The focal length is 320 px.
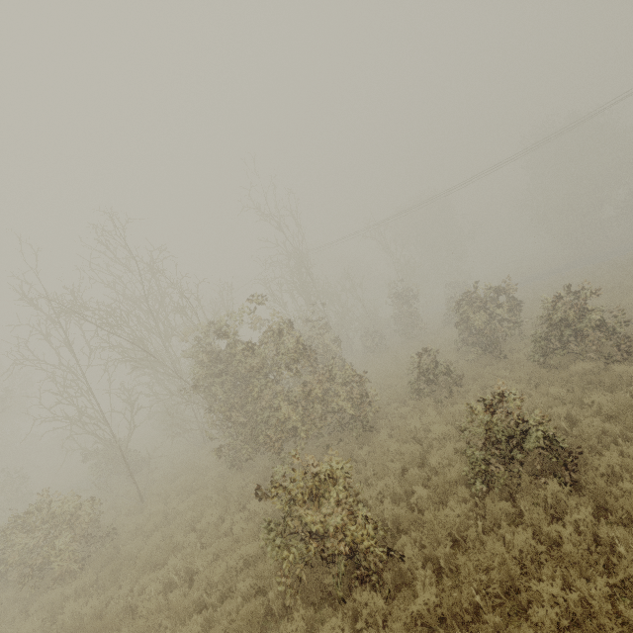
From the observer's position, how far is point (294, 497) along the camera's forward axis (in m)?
6.11

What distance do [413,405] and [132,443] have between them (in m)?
24.7

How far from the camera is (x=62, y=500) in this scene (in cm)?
1024

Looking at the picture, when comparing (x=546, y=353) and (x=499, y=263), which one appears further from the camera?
(x=499, y=263)

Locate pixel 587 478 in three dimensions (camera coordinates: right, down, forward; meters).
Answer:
(5.32, 3.18, 6.23)

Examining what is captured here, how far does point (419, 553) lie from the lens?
239 inches

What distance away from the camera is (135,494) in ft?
47.6

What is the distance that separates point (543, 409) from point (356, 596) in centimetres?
686

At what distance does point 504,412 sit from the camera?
662cm

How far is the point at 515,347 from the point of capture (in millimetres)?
14602

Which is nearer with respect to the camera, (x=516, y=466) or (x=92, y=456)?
(x=516, y=466)

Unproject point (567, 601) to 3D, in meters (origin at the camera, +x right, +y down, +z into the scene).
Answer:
(3.41, 3.88, 4.31)

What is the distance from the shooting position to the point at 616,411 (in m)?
7.64

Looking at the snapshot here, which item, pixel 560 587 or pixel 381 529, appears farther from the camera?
pixel 381 529

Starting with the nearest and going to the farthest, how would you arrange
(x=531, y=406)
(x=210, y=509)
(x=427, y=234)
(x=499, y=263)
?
(x=531, y=406), (x=210, y=509), (x=427, y=234), (x=499, y=263)

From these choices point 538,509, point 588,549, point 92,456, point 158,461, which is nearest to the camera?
point 588,549

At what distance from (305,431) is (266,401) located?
6.17ft

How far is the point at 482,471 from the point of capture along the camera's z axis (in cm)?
673

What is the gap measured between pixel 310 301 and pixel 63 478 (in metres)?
22.9

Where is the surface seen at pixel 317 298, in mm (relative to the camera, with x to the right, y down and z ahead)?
(106, -1312, 22688)

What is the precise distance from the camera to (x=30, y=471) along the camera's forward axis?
30.4 metres
